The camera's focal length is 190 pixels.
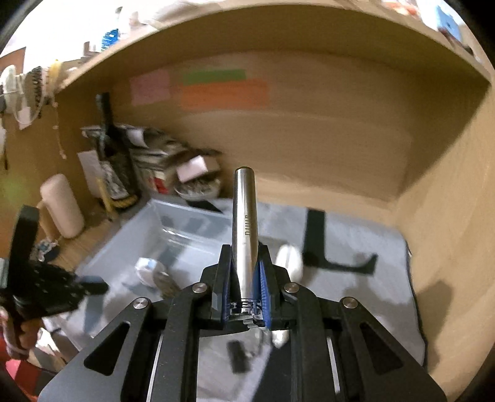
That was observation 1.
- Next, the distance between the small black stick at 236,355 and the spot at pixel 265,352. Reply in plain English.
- The actual distance between the small black stick at 236,355 and the spot at pixel 265,352 is close to 3.4 centimeters.
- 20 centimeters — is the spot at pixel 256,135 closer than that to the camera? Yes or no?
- no
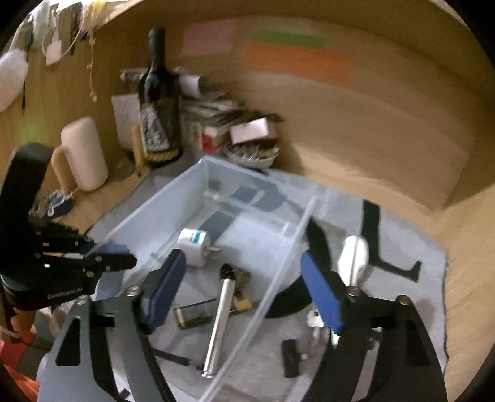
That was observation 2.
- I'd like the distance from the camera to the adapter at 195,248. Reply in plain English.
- The adapter at 195,248 lies at roughly 19.7 centimeters from the camera.
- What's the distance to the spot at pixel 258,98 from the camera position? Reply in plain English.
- Judging by eye, the spot at pixel 258,98 is 36.0 centimeters from the camera.
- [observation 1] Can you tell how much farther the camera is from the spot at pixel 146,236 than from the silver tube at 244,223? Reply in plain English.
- The additional distance from the camera to the spot at pixel 146,236, beyond the silver tube at 244,223, is 18.4 centimeters.
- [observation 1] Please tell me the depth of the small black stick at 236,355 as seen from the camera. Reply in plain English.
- From where the picture was taken, the small black stick at 236,355 is about 17.2 centimeters away.
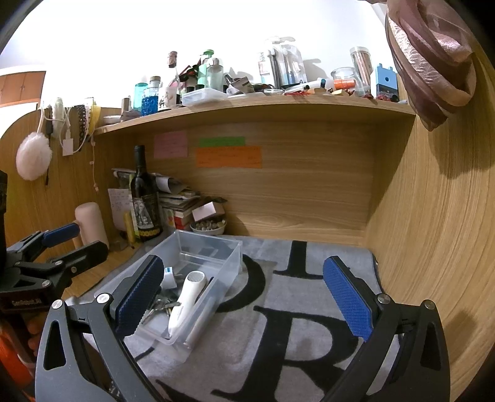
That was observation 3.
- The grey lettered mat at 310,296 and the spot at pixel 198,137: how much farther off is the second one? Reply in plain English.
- Compared with the grey lettered mat at 310,296, the spot at pixel 198,137 is farther from the lens by 23.8 centimeters.
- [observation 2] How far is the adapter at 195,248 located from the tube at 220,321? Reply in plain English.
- The tube at 220,321 lies at a distance from the adapter at 195,248 of about 8.2 centimeters.
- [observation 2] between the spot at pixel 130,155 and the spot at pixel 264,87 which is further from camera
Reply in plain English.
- Of the two, the spot at pixel 130,155 and the spot at pixel 264,87, the farther is the spot at pixel 130,155.
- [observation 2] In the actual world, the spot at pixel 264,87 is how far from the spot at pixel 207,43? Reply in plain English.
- Straight-line distance, the spot at pixel 264,87 to the spot at pixel 207,43: 18.3 centimeters.
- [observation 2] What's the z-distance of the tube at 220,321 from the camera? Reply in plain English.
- The distance between the camera and the tube at 220,321 comes out to 15.2 centimeters.
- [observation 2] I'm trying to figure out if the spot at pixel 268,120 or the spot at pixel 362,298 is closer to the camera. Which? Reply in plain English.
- Looking at the spot at pixel 268,120 and the spot at pixel 362,298, the camera sits closer to the spot at pixel 362,298.
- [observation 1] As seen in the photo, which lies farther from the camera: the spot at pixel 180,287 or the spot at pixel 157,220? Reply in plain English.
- Of the spot at pixel 180,287 and the spot at pixel 157,220, the more distant from the viewpoint is the spot at pixel 157,220.
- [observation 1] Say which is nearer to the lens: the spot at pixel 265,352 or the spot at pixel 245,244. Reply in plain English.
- Of the spot at pixel 265,352 and the spot at pixel 245,244, nearest the camera position is the spot at pixel 245,244.
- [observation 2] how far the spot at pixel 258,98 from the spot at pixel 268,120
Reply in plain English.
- distance from the spot at pixel 258,98 to the spot at pixel 268,120 is roughly 7.0 centimeters
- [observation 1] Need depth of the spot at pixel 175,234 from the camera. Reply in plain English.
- The spot at pixel 175,234 appears at a camera distance of 33.2 centimeters.
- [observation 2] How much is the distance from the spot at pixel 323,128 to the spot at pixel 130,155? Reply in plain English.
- The spot at pixel 323,128 and the spot at pixel 130,155 are 46.9 centimeters apart.
